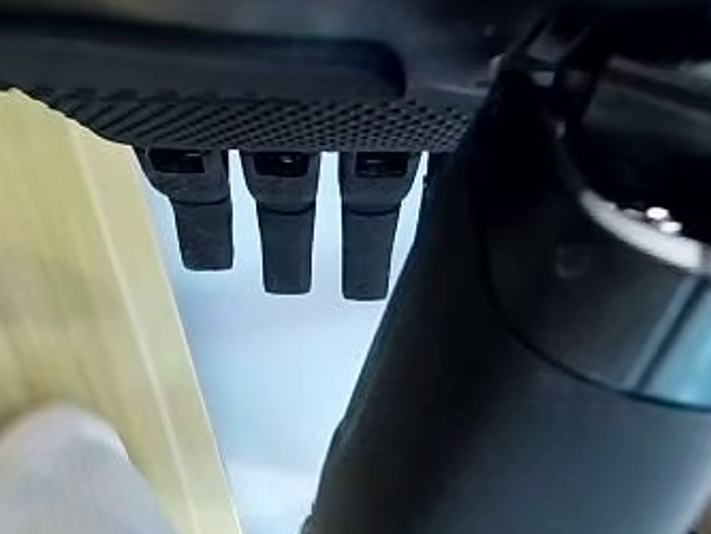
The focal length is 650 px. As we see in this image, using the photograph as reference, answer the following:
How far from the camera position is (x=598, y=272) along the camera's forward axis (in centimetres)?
4.8

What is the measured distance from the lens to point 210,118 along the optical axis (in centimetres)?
8.7

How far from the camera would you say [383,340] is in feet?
0.215

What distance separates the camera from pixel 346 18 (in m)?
0.050

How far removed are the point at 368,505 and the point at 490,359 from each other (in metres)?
0.023

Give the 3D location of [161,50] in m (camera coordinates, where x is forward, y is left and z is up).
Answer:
(0.053, 0.016, 0.018)

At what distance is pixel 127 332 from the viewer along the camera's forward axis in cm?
28.9

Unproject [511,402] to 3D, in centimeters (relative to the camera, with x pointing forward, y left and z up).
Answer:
(5.4, -1.3, -1.1)

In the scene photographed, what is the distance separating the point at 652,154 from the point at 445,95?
0.061ft

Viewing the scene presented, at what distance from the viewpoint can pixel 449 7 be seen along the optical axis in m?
0.049

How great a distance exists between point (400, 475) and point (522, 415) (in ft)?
0.048

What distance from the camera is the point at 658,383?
0.163 feet

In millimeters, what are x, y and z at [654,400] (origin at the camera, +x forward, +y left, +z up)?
(50, -23, -10)

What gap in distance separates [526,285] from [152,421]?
11.10 inches

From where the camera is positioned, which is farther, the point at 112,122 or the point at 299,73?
the point at 112,122

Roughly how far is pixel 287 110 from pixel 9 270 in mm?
211

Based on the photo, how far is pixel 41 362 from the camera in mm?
257

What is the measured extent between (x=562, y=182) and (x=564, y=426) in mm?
20

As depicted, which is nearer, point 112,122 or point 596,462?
point 596,462

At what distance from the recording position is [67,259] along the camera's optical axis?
0.267m
